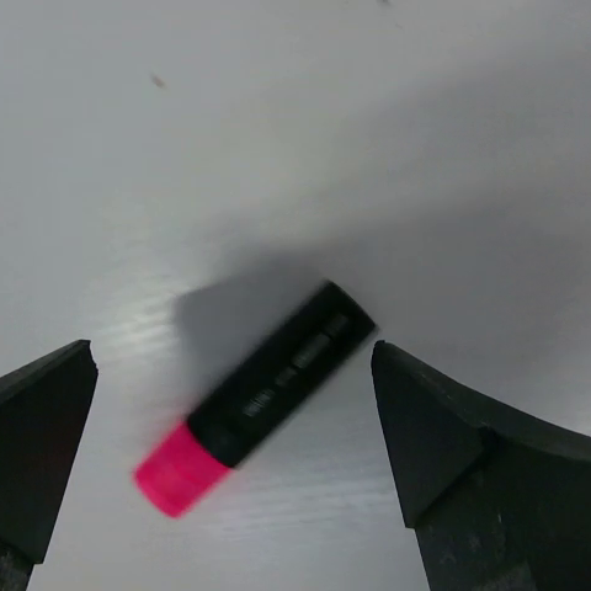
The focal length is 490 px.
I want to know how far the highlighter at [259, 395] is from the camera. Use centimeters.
16.6 cm.
